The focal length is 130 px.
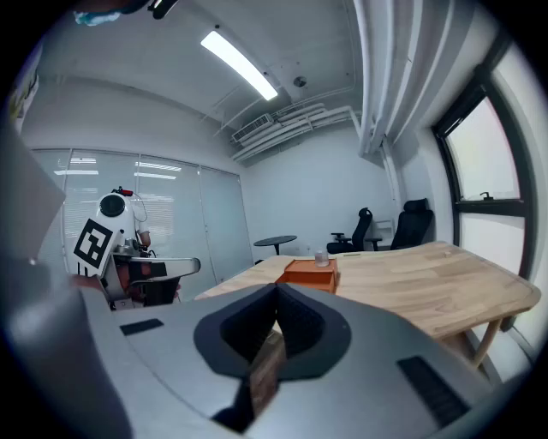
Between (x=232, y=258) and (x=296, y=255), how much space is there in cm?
140.2

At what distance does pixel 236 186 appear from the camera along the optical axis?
9.847 feet

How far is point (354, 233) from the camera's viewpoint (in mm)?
2012

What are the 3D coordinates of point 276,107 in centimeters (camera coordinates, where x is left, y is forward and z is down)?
(-0.3, 228.4, -239.0)

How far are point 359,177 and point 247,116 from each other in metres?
2.645

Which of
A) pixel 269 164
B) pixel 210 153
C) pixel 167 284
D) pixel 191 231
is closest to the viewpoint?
pixel 167 284

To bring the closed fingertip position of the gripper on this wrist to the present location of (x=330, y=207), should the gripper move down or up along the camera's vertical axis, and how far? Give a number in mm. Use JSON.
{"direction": "up", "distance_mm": 258}

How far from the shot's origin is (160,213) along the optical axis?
1.591m

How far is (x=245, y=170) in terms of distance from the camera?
3281 mm

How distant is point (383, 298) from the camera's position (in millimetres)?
332

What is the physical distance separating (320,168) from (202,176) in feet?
7.680

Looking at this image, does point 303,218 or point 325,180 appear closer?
point 325,180

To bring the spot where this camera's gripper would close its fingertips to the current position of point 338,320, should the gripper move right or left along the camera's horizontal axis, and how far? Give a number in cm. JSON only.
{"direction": "right", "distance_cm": 4.8}

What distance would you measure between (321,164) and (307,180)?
428 mm

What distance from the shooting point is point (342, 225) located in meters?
2.268

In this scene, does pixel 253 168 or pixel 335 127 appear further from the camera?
pixel 253 168

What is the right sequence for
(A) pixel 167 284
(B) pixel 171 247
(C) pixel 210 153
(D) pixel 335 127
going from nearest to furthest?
1. (A) pixel 167 284
2. (B) pixel 171 247
3. (D) pixel 335 127
4. (C) pixel 210 153

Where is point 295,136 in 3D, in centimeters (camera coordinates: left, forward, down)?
(-44.9, 262.6, -185.1)

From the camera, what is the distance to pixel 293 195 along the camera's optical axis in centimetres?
270.8

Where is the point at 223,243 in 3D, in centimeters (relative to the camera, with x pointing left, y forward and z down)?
(107.3, 248.7, 51.4)

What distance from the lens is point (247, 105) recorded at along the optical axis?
2114mm

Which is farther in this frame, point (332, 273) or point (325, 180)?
point (325, 180)

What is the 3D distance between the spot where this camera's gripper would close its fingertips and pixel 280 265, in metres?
0.860

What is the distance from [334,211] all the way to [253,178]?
205.4 centimetres

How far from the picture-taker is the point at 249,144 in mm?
2608

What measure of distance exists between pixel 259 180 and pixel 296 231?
152.2cm

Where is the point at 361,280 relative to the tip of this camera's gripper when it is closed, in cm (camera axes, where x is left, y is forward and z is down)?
(-39.1, 37.8, 22.6)
